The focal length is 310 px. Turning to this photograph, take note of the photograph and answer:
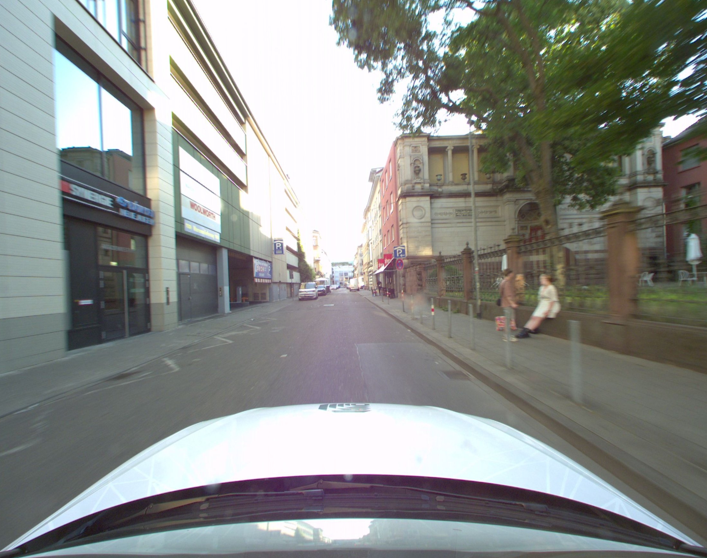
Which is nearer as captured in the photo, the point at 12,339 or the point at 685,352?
the point at 685,352

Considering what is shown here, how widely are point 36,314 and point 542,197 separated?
510 inches

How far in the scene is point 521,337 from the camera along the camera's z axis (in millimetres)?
7144

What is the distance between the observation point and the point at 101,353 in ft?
24.9

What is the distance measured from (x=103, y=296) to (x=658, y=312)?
1341 centimetres

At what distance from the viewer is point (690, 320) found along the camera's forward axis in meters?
4.95

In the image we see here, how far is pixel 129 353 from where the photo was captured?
772 cm

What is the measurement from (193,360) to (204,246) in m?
11.9

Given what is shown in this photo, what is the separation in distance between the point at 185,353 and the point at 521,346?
25.4 ft

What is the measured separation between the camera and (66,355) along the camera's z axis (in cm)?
725

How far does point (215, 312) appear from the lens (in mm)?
17777

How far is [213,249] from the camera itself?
18.0 meters

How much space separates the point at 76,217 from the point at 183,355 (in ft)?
16.5

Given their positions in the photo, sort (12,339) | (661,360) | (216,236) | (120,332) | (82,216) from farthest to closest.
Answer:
1. (216,236)
2. (120,332)
3. (82,216)
4. (12,339)
5. (661,360)

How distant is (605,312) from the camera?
5971 mm

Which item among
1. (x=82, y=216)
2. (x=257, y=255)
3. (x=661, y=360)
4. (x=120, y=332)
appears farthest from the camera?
(x=257, y=255)

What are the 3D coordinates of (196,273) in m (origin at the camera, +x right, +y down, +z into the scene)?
(-8.15, -0.29, 15.69)

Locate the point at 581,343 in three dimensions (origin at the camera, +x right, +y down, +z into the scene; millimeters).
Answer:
(4384, 1243, 6220)

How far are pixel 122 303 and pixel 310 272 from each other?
131 feet

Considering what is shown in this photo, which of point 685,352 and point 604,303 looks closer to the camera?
point 685,352

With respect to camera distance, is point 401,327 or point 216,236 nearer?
point 401,327

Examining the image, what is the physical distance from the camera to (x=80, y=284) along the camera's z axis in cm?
825

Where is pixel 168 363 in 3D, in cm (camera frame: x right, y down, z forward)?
(-399, 181, 648)
